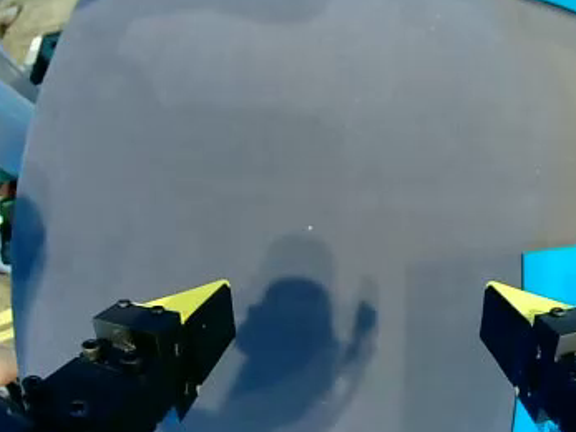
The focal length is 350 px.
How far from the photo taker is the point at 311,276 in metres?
0.35

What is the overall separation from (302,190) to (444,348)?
22.7cm

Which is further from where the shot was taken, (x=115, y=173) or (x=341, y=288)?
(x=115, y=173)

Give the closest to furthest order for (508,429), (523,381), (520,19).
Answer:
(523,381)
(508,429)
(520,19)

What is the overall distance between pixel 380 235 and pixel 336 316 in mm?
95

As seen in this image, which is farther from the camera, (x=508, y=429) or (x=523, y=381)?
(x=508, y=429)

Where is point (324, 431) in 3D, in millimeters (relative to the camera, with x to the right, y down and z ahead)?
(26, 234, 327)

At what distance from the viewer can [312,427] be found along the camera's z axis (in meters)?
0.33

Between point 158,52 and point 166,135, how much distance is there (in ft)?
0.38

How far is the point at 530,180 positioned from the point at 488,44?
0.642ft

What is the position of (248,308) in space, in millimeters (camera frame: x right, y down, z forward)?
(-42, 94, 347)

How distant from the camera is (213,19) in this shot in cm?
39.0

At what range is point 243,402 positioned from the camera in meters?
0.34

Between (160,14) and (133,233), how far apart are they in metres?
0.28

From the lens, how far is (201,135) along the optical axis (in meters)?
0.37

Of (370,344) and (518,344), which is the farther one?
(370,344)

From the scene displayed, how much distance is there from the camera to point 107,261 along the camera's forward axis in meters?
0.36

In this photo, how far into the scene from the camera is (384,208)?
0.35 metres

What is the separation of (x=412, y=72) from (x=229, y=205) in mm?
259

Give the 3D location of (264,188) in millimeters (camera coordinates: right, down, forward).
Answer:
(-24, -28, 361)

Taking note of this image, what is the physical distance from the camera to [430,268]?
13.47 inches

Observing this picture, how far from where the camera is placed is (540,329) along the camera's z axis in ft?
0.23

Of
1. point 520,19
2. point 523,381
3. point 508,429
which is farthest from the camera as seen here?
point 520,19
